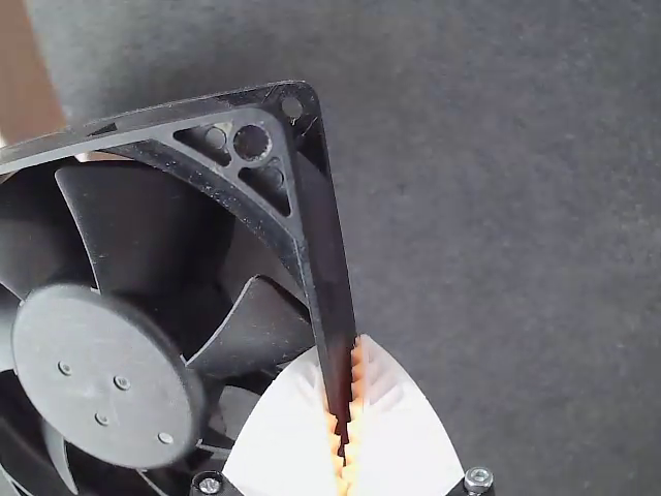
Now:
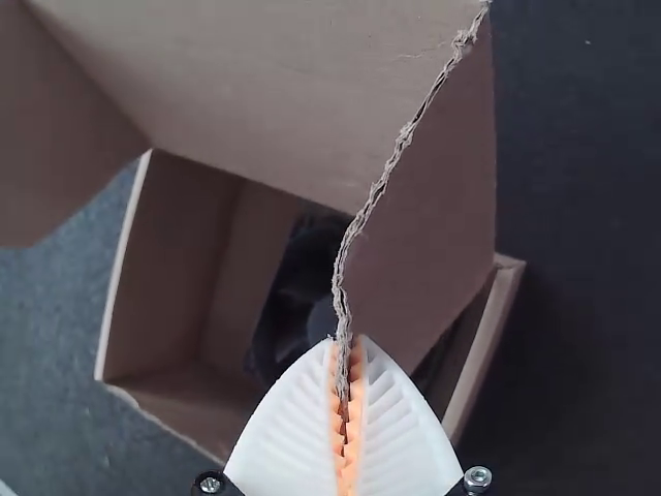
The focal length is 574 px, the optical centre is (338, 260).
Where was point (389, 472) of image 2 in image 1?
moved
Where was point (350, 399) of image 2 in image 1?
moved
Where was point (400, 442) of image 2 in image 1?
moved
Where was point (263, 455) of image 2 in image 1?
moved
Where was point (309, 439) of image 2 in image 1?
moved
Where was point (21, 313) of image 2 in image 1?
out of view
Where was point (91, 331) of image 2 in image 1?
out of view
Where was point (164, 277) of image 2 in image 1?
out of view
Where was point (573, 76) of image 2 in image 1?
out of view
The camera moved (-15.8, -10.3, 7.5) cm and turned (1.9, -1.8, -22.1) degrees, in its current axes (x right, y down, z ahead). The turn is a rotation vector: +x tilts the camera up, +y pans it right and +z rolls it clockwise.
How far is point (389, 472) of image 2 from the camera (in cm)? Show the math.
In image 1: it moved, so can't triangulate
Estimated depth ≈ 10.8 cm
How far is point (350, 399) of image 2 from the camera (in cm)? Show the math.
In image 1: it moved, so can't triangulate
Estimated depth ≈ 12.9 cm
